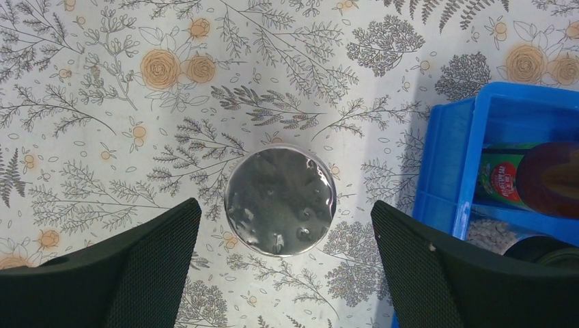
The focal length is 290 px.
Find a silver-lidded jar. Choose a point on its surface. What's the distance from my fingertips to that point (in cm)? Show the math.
Where the fingertips would meet: at (286, 204), depth ≈ 14.9 cm
Silver-lidded jar: at (280, 189), depth ≈ 14.4 cm
Forward = object depth − fingertip depth = 14.4 − 14.9 = -0.5 cm
Right of the fingertips ≈ -0.3 cm
Down from the fingertips ≈ -0.8 cm
Total distance = √(forward² + right² + down²) = √((-0.5)² + (-0.3)² + (-0.8)²) = 1.0 cm
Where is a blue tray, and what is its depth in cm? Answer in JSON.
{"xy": [517, 113], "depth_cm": 24.0}
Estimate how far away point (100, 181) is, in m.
0.296
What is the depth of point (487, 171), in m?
0.234
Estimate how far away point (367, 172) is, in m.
0.294
